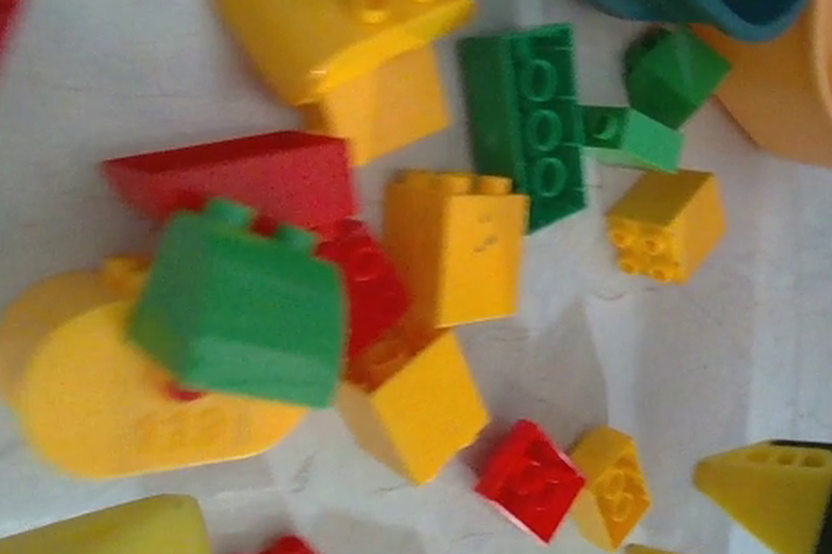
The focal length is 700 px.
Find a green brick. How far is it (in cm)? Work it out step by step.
Position in the image: (239, 309)
Endpoints: (150, 272), (344, 346)
Size in the image = sqrt((344 - 150)^2 + (346 - 272)^2) = 208 px
Actual size ≈ 4.0 cm
Distance from the camera = focal length * actual size / size in the image = 700 * 4.0 / 208 = 13.5 cm
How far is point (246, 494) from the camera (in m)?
0.202
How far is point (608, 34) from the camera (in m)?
0.275
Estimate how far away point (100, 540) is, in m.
0.076
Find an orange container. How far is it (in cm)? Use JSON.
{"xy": [816, 77], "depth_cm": 26.6}
